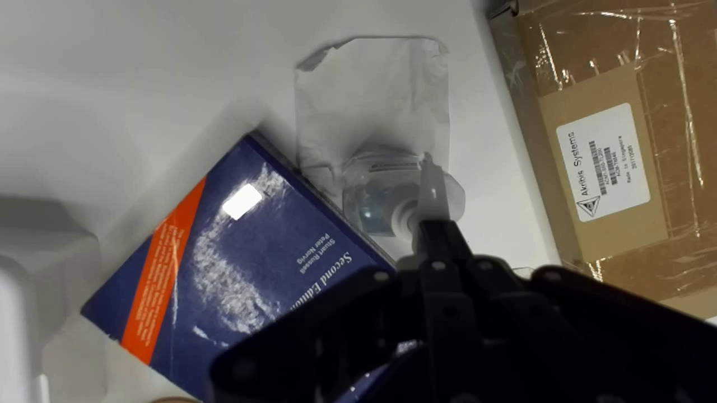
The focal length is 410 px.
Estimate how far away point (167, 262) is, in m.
0.292
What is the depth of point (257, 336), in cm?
9.6
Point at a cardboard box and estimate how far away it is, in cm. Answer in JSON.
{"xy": [608, 60], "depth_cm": 28.1}
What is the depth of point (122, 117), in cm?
30.8
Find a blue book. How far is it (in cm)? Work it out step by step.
Location: (252, 245)
Endpoints: (154, 368), (320, 198)
Size in the image = √((320 - 154)² + (368 - 198)²) = 238 px
Real size ≈ 17.9 cm
Distance from the camera = focal length × real size / size in the image = 410 × 17.9 / 238 = 30.8 cm
